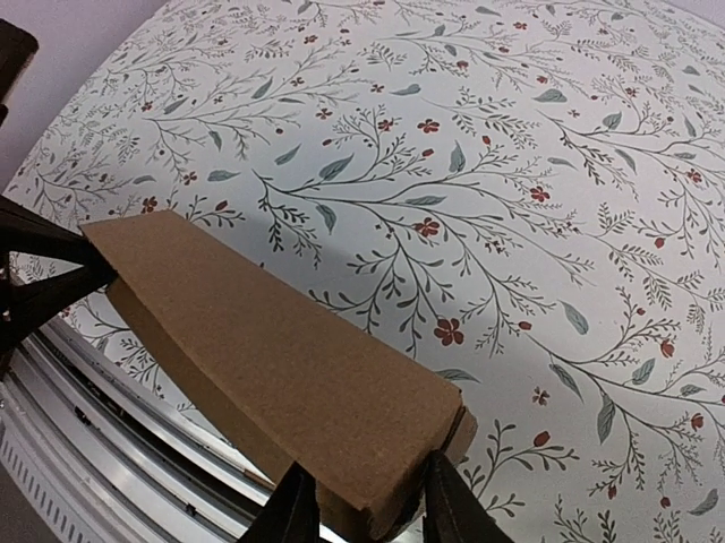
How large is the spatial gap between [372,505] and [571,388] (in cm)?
18.1

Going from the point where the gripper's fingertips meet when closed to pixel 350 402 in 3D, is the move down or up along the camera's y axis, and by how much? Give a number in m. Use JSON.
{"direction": "up", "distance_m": 0.018}

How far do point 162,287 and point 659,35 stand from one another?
0.574 metres

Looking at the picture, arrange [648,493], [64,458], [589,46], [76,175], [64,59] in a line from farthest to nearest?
[64,59]
[76,175]
[589,46]
[64,458]
[648,493]

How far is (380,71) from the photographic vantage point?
335 millimetres

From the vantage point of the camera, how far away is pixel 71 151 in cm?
38.2

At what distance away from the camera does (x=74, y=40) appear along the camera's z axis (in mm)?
439

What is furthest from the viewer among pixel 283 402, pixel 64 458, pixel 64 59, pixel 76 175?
pixel 64 59

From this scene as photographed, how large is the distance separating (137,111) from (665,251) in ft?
1.795

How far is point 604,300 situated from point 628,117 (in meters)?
0.189

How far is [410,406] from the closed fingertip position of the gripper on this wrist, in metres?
0.020

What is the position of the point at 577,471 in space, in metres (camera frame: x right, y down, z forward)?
(0.125, 0.119, 0.182)

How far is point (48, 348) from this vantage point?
274mm

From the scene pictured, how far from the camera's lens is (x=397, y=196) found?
27.5cm

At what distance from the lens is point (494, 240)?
9.82 inches

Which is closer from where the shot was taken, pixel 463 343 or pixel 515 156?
pixel 463 343

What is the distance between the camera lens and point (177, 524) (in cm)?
19.9

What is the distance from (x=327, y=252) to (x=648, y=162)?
0.276 metres

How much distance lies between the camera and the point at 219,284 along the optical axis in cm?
13.9

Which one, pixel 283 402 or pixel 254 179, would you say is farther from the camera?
pixel 254 179

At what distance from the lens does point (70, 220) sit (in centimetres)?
32.9

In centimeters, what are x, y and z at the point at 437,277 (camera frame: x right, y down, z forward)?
(4.7, 0.5, 24.5)

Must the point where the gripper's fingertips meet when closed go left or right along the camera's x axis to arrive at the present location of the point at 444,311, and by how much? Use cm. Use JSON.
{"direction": "right", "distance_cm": 4.9}

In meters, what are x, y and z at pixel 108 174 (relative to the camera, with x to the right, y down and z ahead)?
(-0.275, -0.102, 0.344)

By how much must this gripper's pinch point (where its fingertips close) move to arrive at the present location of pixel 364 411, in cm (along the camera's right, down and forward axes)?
(-0.1, -1.6, 0.3)

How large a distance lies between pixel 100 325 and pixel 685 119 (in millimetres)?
573

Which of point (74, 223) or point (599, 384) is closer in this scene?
point (599, 384)
